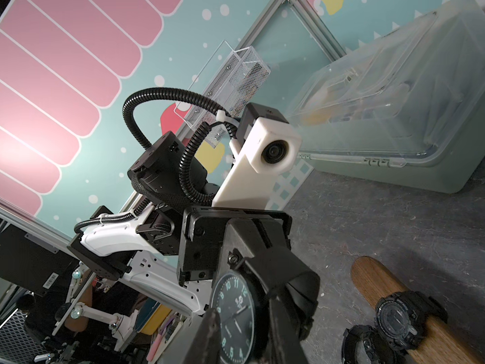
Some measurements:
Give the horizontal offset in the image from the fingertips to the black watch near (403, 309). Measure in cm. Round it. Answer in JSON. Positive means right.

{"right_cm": 19}

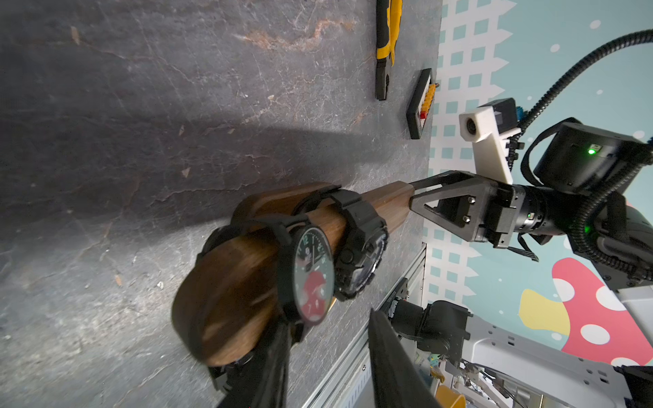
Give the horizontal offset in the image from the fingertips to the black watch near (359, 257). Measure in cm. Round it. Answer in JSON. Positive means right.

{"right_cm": 2}

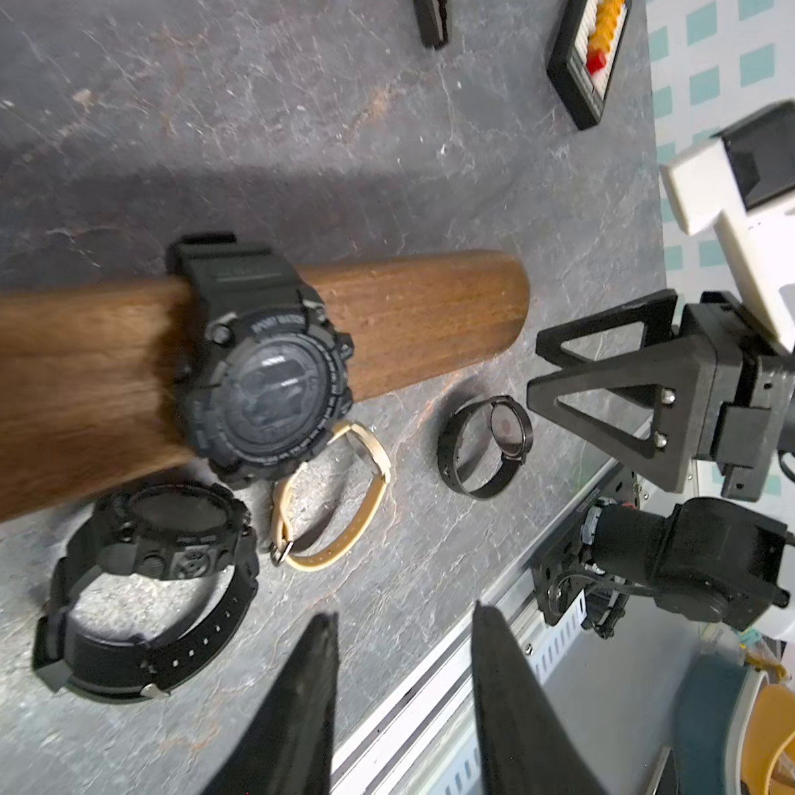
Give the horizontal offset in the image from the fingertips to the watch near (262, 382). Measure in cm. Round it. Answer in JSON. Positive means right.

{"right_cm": -4}

